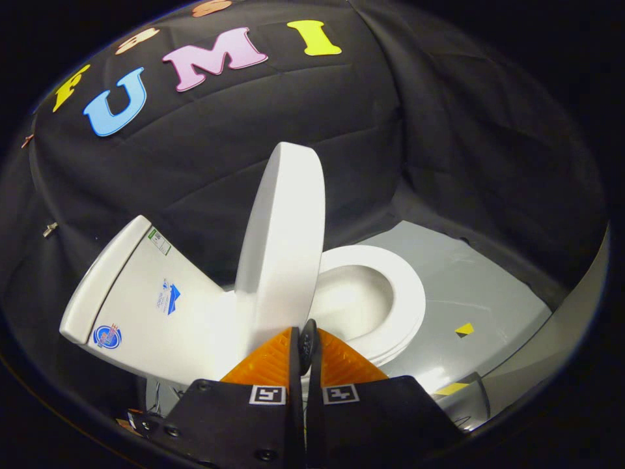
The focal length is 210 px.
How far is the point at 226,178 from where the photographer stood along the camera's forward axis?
71.9 cm

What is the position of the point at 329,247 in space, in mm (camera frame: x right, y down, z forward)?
(82, 75, 1043)

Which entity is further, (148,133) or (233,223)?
(233,223)

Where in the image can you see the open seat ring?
(402, 293)

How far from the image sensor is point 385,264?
434 millimetres

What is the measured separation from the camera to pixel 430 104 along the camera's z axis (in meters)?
0.622

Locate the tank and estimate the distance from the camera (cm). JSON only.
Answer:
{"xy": [155, 306], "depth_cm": 26.5}

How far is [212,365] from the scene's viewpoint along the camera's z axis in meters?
0.299

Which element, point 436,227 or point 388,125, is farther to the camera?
point 436,227

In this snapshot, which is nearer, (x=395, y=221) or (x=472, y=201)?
(x=472, y=201)

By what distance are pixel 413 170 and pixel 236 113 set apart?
32.97 inches

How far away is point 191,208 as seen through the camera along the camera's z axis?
2.385 ft

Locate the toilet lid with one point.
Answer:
(282,247)

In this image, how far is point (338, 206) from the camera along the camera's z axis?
95.2 centimetres

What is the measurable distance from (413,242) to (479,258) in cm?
32.8

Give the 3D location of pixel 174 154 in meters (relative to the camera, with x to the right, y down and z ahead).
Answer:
(-0.489, -0.336, 0.596)

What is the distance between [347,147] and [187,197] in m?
0.673

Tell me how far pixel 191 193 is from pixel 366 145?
0.739 m

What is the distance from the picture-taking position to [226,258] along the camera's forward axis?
2.968 ft

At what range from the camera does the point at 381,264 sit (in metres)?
0.437
